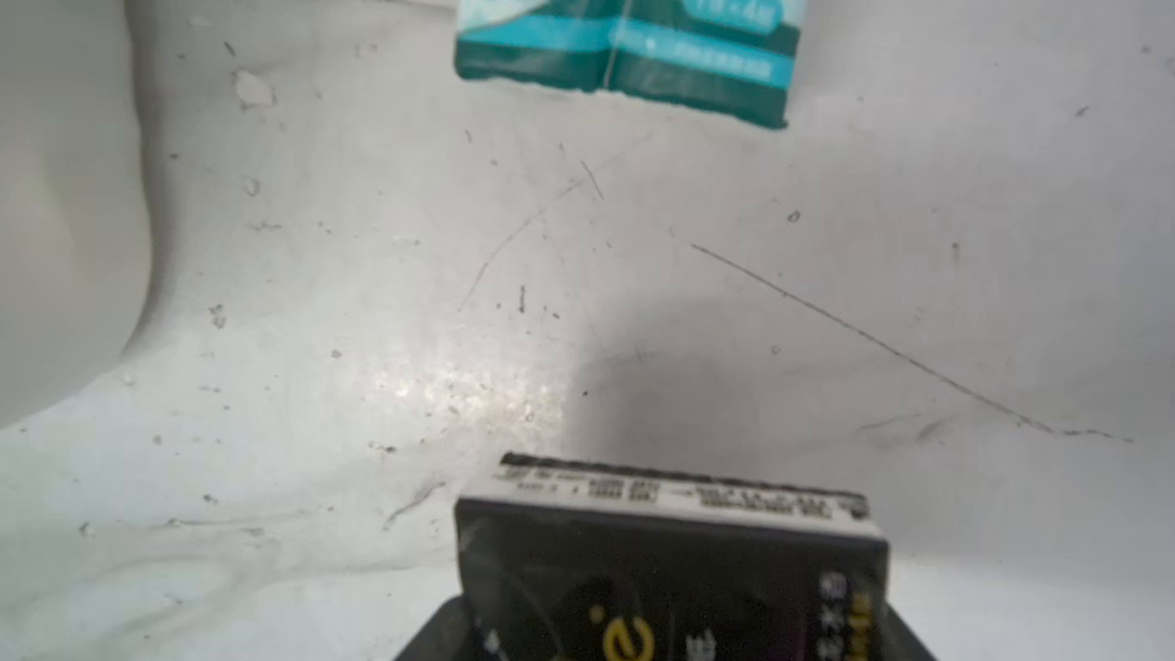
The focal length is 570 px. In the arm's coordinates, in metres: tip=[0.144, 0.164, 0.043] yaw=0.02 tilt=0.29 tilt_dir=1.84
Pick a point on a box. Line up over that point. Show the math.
Box: at (678, 606)
Spot straight below the gripper: (671, 627)
Offset right in the image ≈ 0.002 m
Offset up in the image ≈ 0.015 m
Image right, in the arm's axes = (cos(yaw), sin(yaw)) = (cos(0.02), sin(0.02)) = (1.000, 0.020)
Image up, in the arm's axes = (-sin(yaw), cos(yaw)) = (-0.020, 1.000)
Move = offset right × image right + offset up × image up = 0.002 × (1.000, 0.020) + 0.015 × (-0.020, 1.000) = (0.002, 0.015) m
New position = tip + move = (0.144, 0.164) + (0.002, 0.015) = (0.146, 0.179) m
Length of the move = √(0.002² + 0.015²) = 0.015 m
Lined up to begin with (within 0.02 m)? 0.015 < 0.02, so yes
